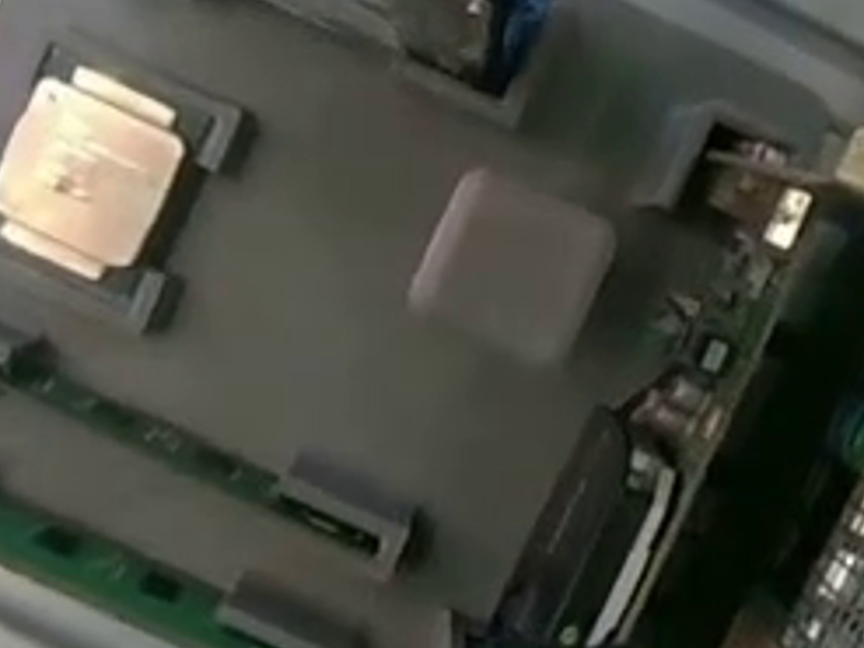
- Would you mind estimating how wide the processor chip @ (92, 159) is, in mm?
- I'd estimate 43 millimetres.
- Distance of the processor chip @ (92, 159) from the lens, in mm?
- I'd say 356 millimetres.
